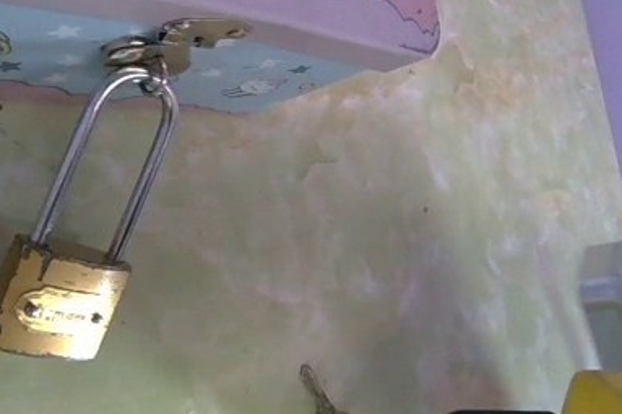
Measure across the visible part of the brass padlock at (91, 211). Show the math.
Real size ≈ 7.3 cm
Opposite edges: (30, 354), (153, 68)
Size in pixels = √((153 - 30)² + (354 - 68)²) = 311 px
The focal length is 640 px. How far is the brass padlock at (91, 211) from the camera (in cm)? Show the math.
Distance from the camera = focal length × real size / size in pixels = 640 × 7.3 / 311 = 15.0 cm
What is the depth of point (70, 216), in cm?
17.6
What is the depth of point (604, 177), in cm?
52.1
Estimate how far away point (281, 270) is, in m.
0.230
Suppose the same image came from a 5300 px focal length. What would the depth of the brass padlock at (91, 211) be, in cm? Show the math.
Distance from the camera = focal length × real size / size in pixels = 5300 × 7.3 / 311 = 124.4 cm
